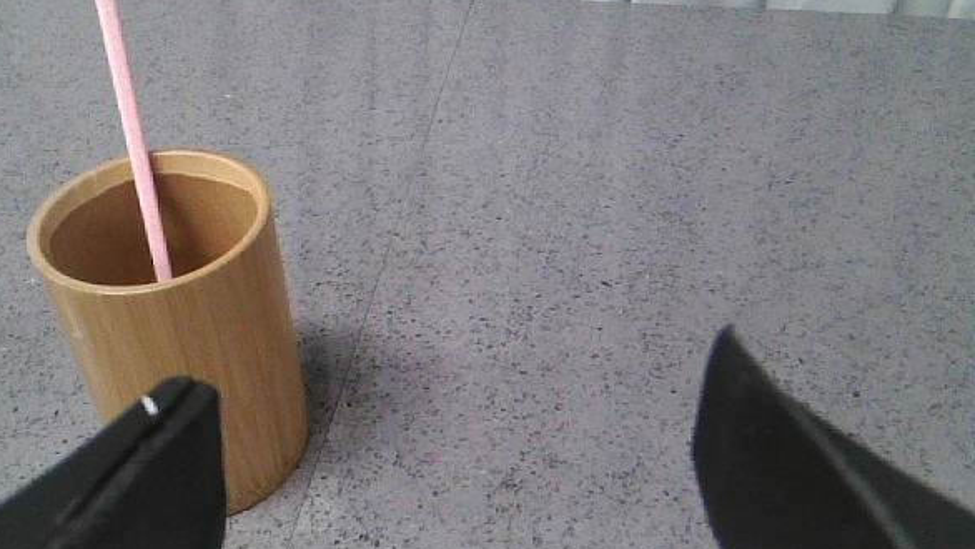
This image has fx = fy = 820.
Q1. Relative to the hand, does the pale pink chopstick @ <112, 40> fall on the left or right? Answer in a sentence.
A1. With the gripper as reference, the pale pink chopstick @ <112, 40> sits to the left.

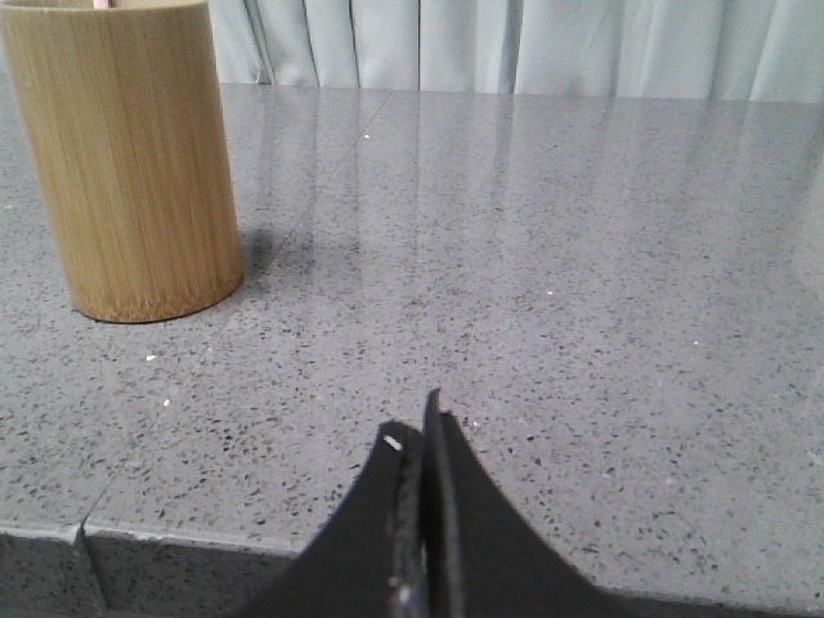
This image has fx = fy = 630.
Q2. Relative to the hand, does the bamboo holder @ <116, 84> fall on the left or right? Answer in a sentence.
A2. With the gripper as reference, the bamboo holder @ <116, 84> sits to the left.

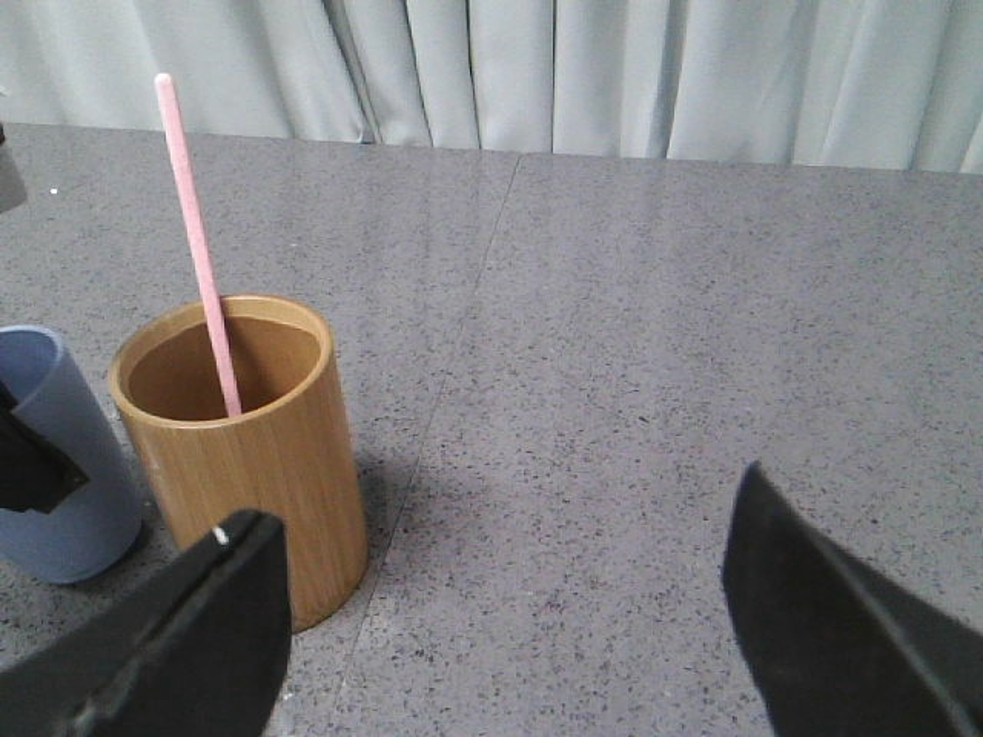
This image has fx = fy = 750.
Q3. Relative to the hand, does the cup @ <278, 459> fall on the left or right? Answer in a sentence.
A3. With the gripper as reference, the cup @ <278, 459> sits to the left.

